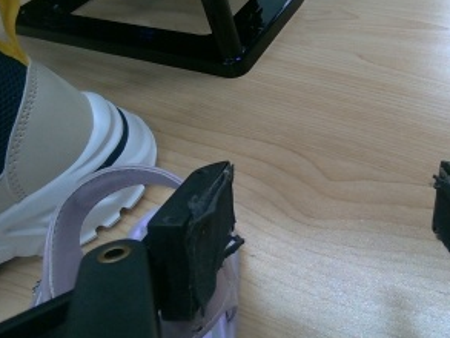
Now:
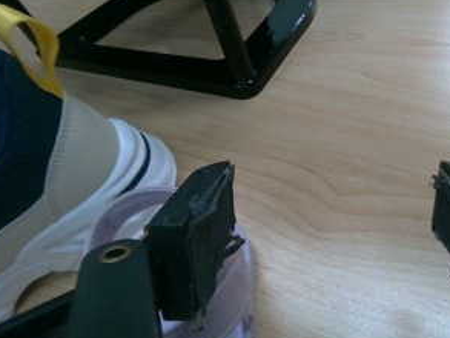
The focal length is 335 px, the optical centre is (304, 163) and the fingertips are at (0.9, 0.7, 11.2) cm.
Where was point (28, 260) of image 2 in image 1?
out of view
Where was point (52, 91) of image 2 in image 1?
[14, 55]
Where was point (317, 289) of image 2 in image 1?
[305, 278]
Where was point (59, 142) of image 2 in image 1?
[22, 113]
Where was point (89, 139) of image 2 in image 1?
[58, 111]
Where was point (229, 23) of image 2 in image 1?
out of view
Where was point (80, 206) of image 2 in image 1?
[48, 185]
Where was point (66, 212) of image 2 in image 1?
[32, 192]
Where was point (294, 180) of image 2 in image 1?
[282, 164]
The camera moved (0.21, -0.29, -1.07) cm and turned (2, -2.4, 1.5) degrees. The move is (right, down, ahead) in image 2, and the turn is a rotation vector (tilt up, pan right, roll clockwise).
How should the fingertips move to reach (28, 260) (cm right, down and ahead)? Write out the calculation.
Same point in image 1: out of view, so can't triangulate
Depth ≈ 16.2 cm
Right of the camera ≈ -13.5 cm
Down from the camera ≈ 4.7 cm
From the fingertips = (right, down, depth) - fingertips = (-13.5, 4.7, 16.2) - (0.9, 0.7, 11.2) = (-14.4, 4.0, 5.0) cm
Between the fingers? no
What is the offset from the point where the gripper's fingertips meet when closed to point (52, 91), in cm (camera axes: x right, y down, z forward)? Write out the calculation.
Same point in image 1: (14, 55)
Lens distortion: small
Without the rotation = (14, 55) rotated by (-2, 2.4, -1.5) degrees = (38, 78)
Parallax in x = 38 - 52 = -14 px
Pixels from centre = 38 - 304 = -266 px
Depth = (focal length × move right - pixels from centre × move ahead) / parallax = (335 × 0.21 - (-266) × (-1.07)) / (-14) = (70.35 - 284.62) / (-14) = -214.27 / (-14) = 15.3 cm
Right of the camera = (x - centre x) × depth / focal length = (52 - 304) × 15.3 / 335 = -11.5 cm
Down from the camera = (y - centre y) × depth / focal length = (91 - 163) × 15.3 / 335 = -3.3 cm
From the fingertips = (right, down, depth) - fingertips = (-11.5, -3.3, 15.3) - (0.9, 0.7, 11.2) = (-12.4, -4.0, 4.1) cm
Between the fingers? no
